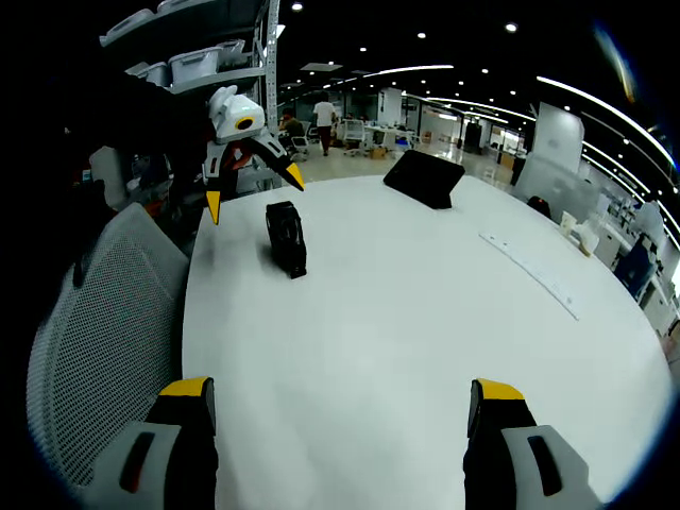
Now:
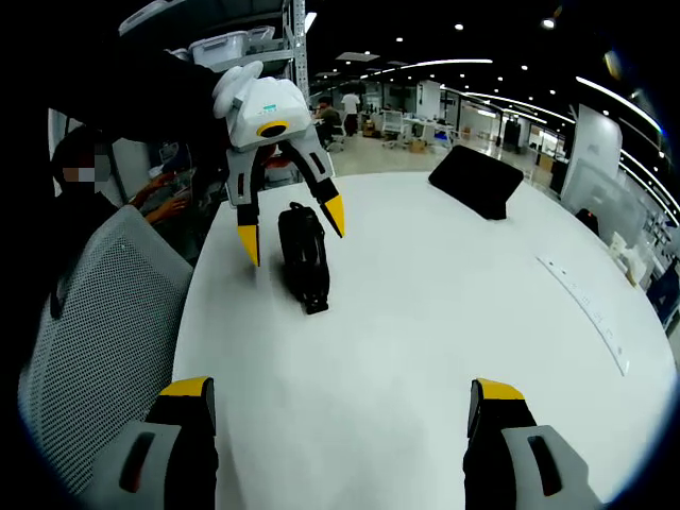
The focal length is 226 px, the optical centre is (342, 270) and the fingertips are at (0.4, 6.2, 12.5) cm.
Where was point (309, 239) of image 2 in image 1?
[291, 221]
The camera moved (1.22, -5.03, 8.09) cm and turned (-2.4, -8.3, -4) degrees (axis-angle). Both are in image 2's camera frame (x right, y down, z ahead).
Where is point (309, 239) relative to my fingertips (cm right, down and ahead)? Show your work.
Match in image 1: (291, 221)
Lens distortion: too large to triangulate
Depth ≈ 23.4 cm
Right of the camera = (x - centre x) × depth / focal length = (309 - 342) × 23.4 / 226 = -3.4 cm
Down from the camera = (y - centre y) × depth / focal length = (239 - 270) × 23.4 / 226 = -3.2 cm
Offset = (right, down, depth) - fingertips = (-3.4, -3.2, 23.4) - (0.4, 6.2, 12.5) = (-3.8, -9.4, 10.9) cm
Between the fingers? no
